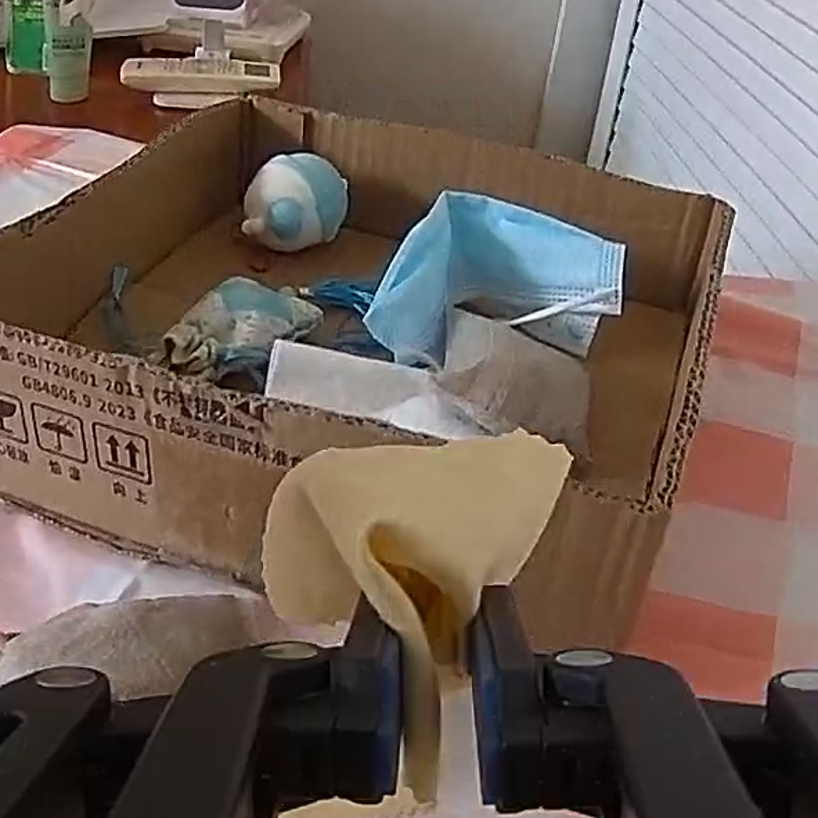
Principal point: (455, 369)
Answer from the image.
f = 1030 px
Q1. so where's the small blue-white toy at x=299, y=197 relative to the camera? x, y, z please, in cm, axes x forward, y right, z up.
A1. (46.8, -6.3, 8.0)

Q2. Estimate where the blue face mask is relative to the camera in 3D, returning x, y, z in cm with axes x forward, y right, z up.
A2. (44.6, 2.1, 5.0)

